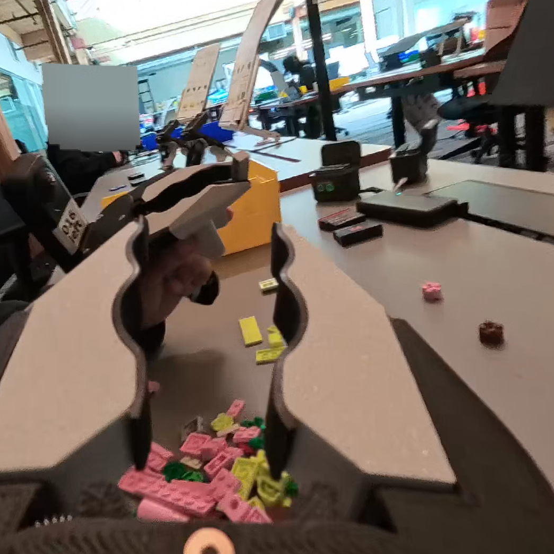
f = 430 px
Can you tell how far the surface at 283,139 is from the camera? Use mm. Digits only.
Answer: 1540
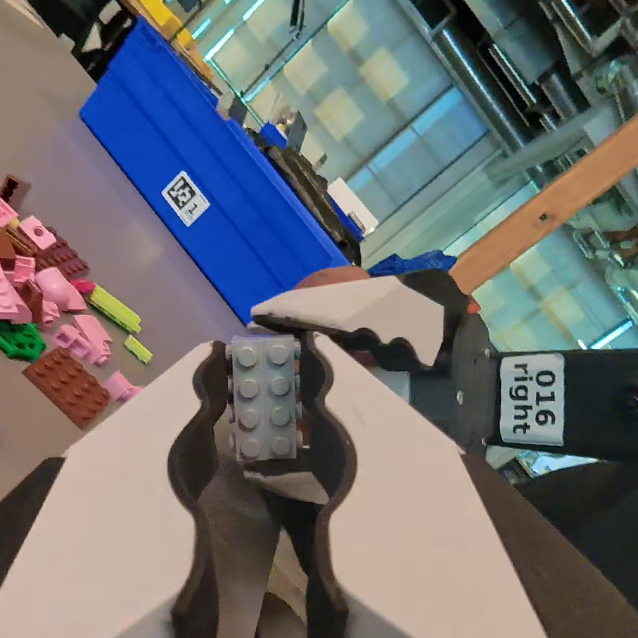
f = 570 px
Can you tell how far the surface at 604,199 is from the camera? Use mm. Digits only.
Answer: 5280
